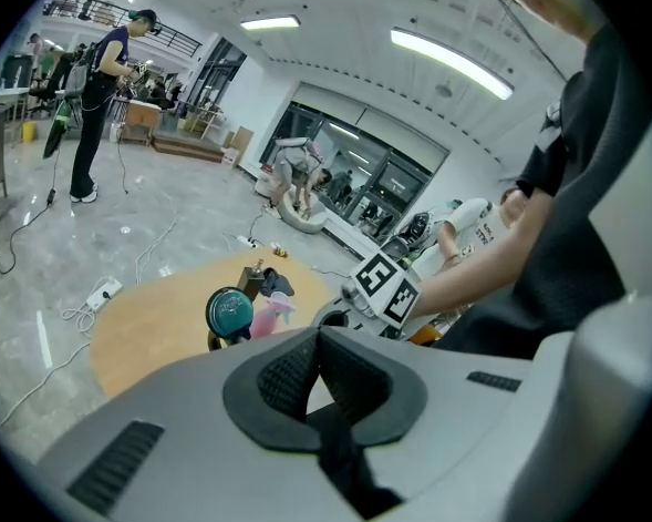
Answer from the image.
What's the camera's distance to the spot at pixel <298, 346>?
Around 0.09 m.
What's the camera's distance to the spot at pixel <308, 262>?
Around 2.04 m.
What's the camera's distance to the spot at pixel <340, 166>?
Around 3.19 m.
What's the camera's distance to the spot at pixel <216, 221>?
Around 1.60 m.
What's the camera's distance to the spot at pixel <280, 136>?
Around 3.26 m.
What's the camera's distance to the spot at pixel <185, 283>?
Around 0.47 m.
